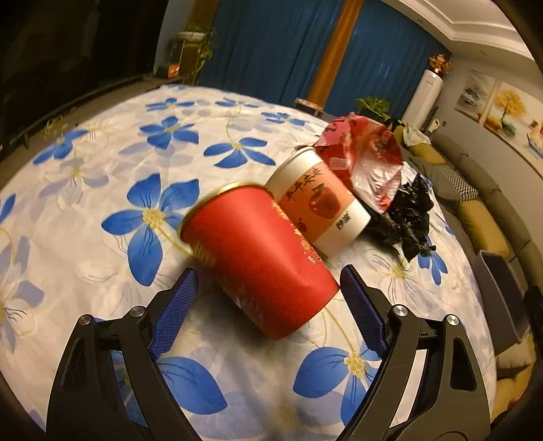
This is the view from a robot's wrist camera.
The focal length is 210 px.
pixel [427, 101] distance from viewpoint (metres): 2.01
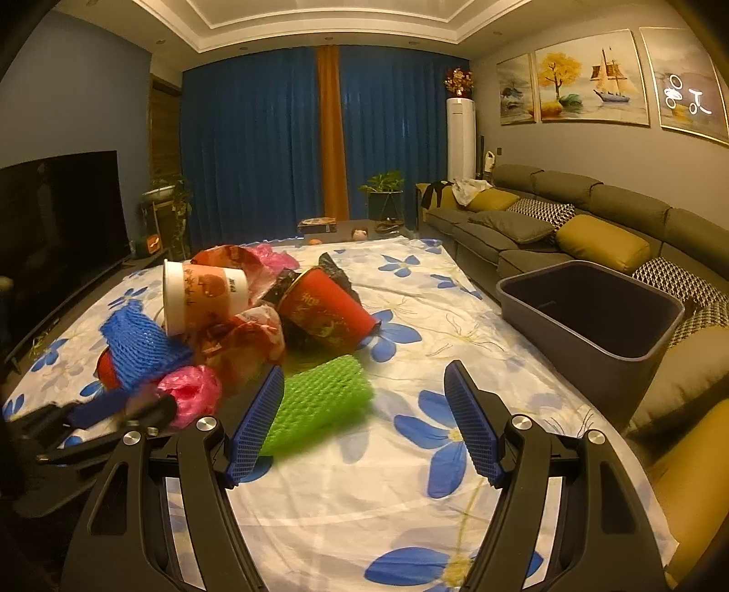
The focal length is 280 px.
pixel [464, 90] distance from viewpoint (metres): 2.49
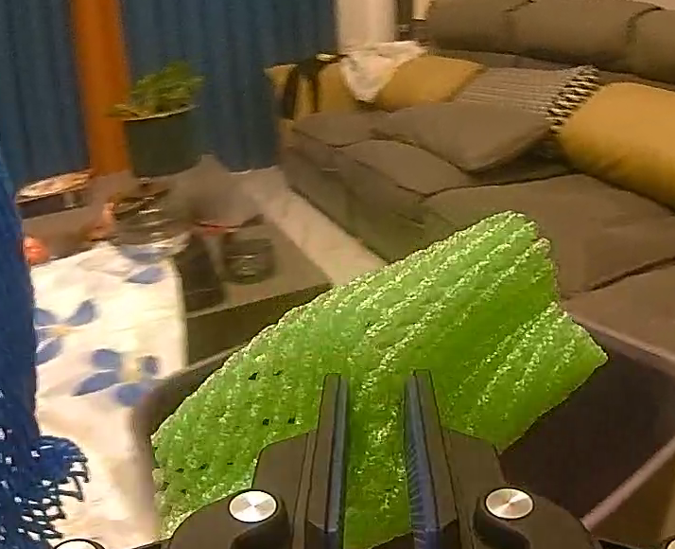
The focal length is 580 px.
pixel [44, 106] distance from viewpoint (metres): 2.81
